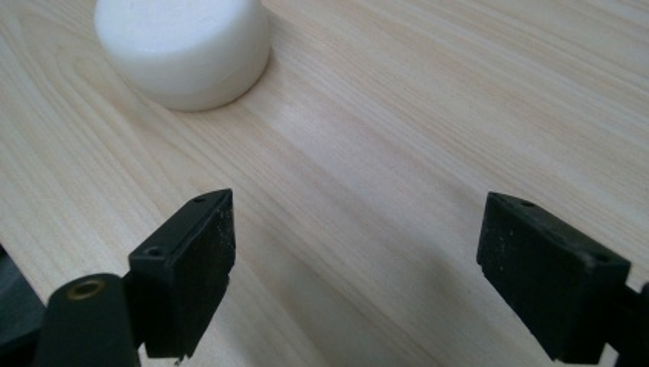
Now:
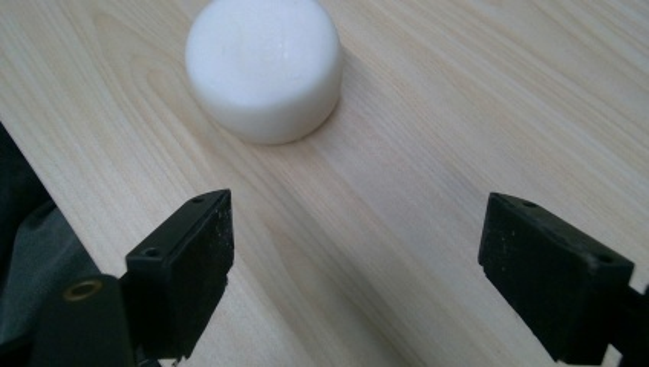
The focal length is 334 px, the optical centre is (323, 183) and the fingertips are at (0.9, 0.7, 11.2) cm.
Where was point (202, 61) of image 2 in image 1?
[109, 18]
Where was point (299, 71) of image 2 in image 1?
[209, 13]
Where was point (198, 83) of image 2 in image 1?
[106, 40]
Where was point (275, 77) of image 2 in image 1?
[184, 23]
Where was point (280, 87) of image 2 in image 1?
[190, 31]
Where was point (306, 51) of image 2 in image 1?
out of view
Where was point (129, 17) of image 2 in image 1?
[56, 14]
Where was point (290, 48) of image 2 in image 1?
out of view
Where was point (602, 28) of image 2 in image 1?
out of view
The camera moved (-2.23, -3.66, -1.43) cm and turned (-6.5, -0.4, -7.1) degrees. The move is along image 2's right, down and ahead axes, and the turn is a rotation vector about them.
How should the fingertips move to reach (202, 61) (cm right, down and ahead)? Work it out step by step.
In image 1: (109, 18)
Lens distortion: small
With the camera's turn undone = (109, 18) rotated by (6.5, 0.4, 7.1) degrees = (123, -59)
Shift in y = -59 − 61 = -120 px
Pixels from centre = -59 − 183 = -242 px
Depth = (focal length × move down − pixels from centre × move ahead) ÷ shift = (334 × (-3.66) − (-242) × (-1.43)) ÷ (-120) = (-1222.44 − 346.06) ÷ (-120) = -1568.5 ÷ (-120) = 13.1 cm
Right of the camera = (x − centre x) × depth ÷ focal length = (202 − 323) × 13.1 ÷ 334 = -4.7 cm
Down from the camera = (y − centre y) × depth ÷ focal length = (61 − 183) × 13.1 ÷ 334 = -4.8 cm
Offset = (right, down, depth) − fingertips = (-4.7, -4.8, 13.1) − (0.9, 0.7, 11.2) = (-5.6, -5.5, 1.9) cm
Between the fingers? no
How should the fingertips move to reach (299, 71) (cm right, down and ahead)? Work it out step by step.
In image 1: (209, 13)
Lens distortion: small
With the camera's turn undone = (209, 13) rotated by (6.5, 0.4, 7.1) degrees = (229, -51)
Shift in y = -51 − 71 = -122 px
Pixels from centre = -51 − 183 = -234 px
Depth = (focal length × move down − pixels from centre × move ahead) ÷ shift = (334 × (-3.66) − (-234) × (-1.43)) ÷ (-122) = (-1222.44 − 334.62) ÷ (-122) = -1557.06 ÷ (-122) = 12.8 cm
Right of the camera = (x − centre x) × depth ÷ focal length = (299 − 323) × 12.8 ÷ 334 = -0.9 cm
Down from the camera = (y − centre y) × depth ÷ focal length = (71 − 183) × 12.8 ÷ 334 = -4.3 cm
Offset = (right, down, depth) − fingertips = (-0.9, -4.3, 12.8) − (0.9, 0.7, 11.2) = (-1.8, -5.0, 1.6) cm
Between the fingers? no
